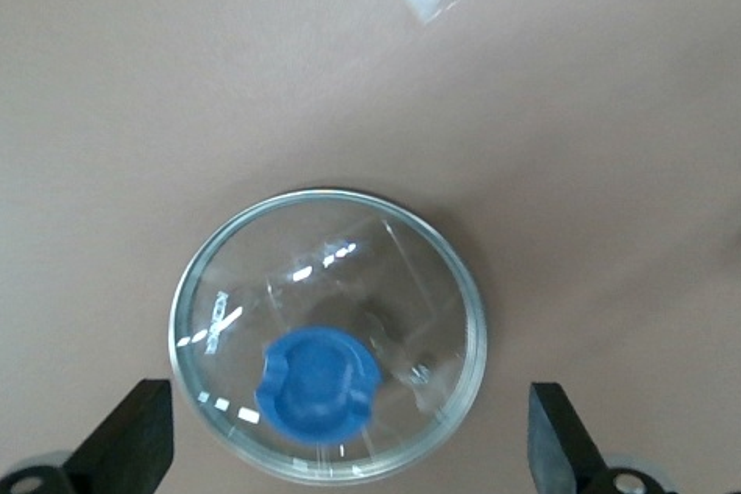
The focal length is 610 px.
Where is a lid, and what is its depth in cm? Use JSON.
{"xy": [328, 354], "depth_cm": 27.5}
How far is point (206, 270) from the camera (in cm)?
32.6
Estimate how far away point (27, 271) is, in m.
0.329
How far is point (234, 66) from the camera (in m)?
0.309
